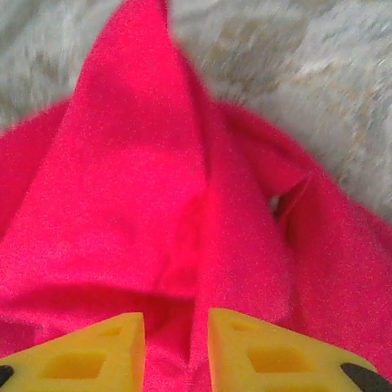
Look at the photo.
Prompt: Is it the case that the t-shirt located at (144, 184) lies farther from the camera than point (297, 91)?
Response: No.

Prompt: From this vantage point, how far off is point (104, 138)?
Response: Around 14.2 centimeters.

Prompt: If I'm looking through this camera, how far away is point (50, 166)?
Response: Around 14.0 centimeters.

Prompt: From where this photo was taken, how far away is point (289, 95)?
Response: Around 20.6 centimeters.

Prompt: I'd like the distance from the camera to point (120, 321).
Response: Around 8.3 centimeters.

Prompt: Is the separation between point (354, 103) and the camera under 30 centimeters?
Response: Yes.

